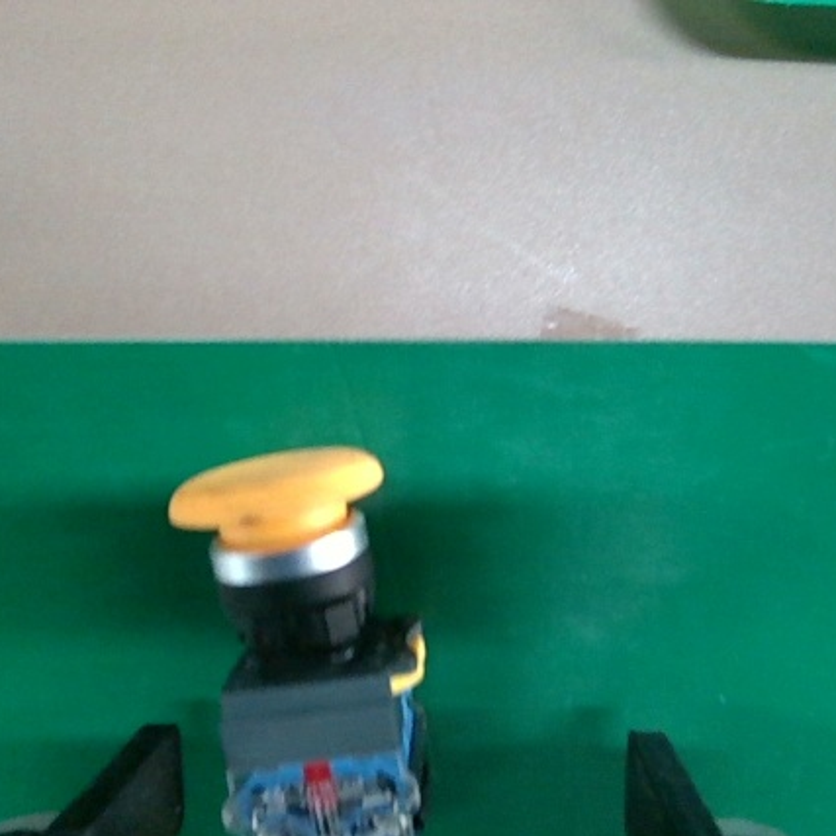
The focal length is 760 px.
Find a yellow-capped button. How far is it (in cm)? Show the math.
Pixel: (280, 500)
Opposite edges: (172, 523), (383, 481)
Apparent span = sqrt((383 - 172)^2 + (523 - 481)^2) = 215 px
Actual span: about 4.0 cm
Distance from the camera = focal length * actual span / apparent span = 760 * 4.0 / 215 = 14.1 cm
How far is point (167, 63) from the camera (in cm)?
21.8
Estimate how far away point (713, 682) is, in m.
0.161
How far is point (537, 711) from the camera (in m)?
0.162
